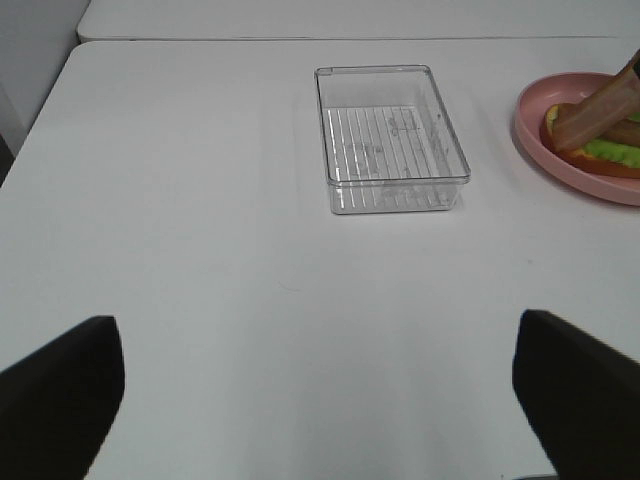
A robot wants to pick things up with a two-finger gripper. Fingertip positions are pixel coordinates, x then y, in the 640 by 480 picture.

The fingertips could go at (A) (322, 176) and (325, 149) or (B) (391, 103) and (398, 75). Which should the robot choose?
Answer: B

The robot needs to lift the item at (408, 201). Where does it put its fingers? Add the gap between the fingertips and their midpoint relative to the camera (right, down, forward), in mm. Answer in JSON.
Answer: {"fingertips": [[304, 134], [337, 138]], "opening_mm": 37, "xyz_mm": [3, -90, 544]}

